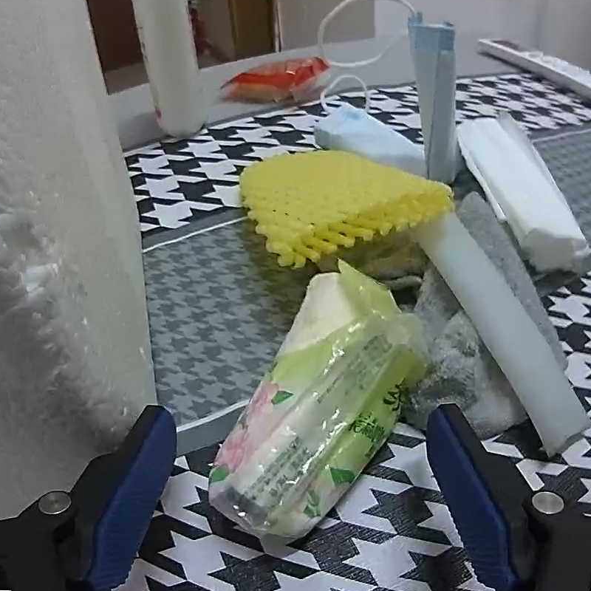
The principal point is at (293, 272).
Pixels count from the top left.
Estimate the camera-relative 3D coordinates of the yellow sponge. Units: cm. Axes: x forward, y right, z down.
(17.7, 0.6, -3.5)
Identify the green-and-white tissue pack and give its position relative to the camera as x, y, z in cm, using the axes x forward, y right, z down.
(11.4, 0.5, 3.2)
